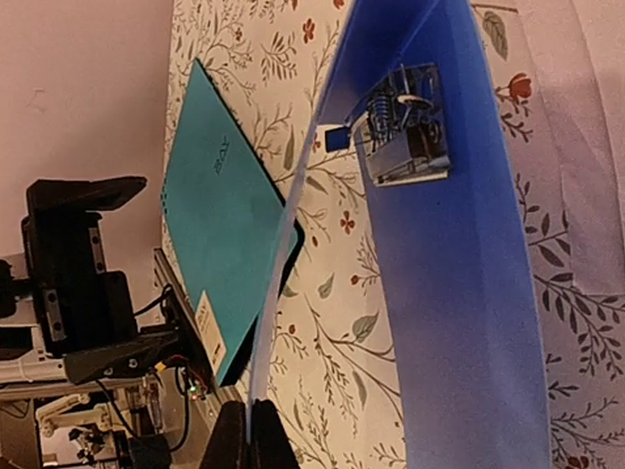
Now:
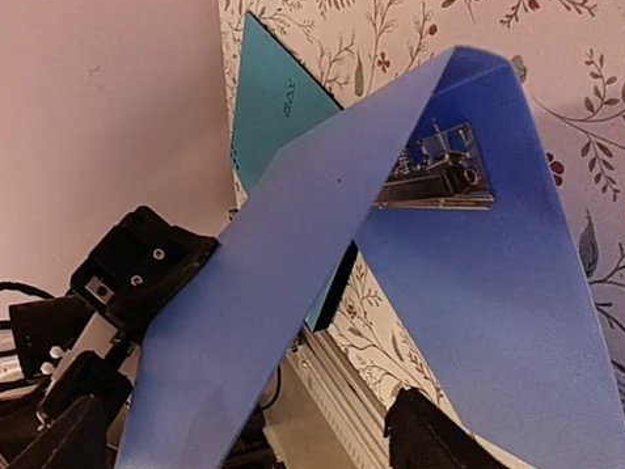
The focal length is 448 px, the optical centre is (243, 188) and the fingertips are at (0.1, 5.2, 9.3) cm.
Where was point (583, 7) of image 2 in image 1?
[518, 130]
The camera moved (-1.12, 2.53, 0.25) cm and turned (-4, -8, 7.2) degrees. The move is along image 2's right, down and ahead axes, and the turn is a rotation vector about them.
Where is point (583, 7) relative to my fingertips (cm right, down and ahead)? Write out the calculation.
Same point in image 1: (518, 130)
Lens distortion: too large to triangulate
Estimated depth ≈ 13.6 cm
Right of the camera ≈ 13.9 cm
Down from the camera ≈ -7.4 cm
Offset = (right, down, depth) - fingertips = (13.9, -7.4, 13.6) - (0.1, 5.2, 9.3) = (13.8, -12.6, 4.3) cm
Between the fingers? no
